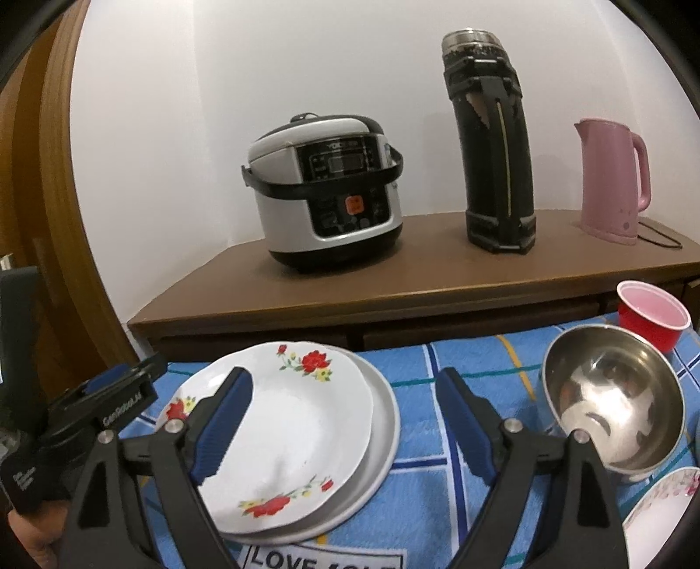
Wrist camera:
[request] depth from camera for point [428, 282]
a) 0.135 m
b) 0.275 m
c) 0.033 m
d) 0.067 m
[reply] b
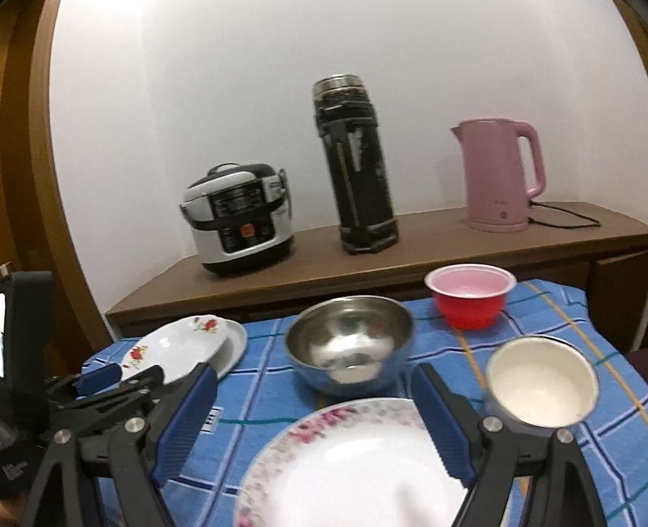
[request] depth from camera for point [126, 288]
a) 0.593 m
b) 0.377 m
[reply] a
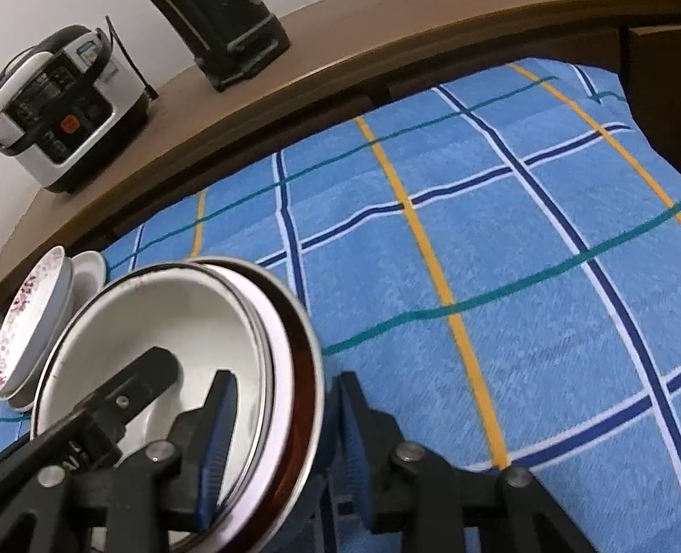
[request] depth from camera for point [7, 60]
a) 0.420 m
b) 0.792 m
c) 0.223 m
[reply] a
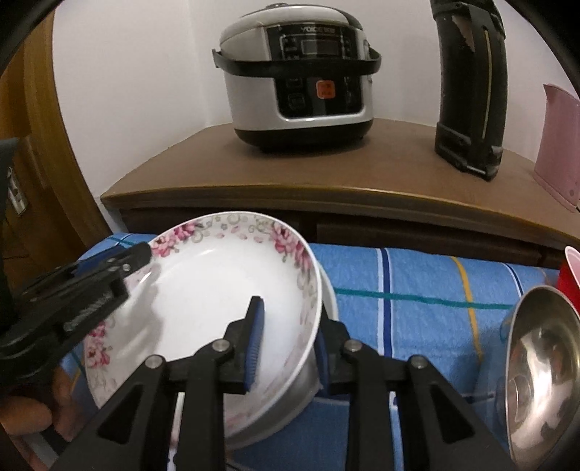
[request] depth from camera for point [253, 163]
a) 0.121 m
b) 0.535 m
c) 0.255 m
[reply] c
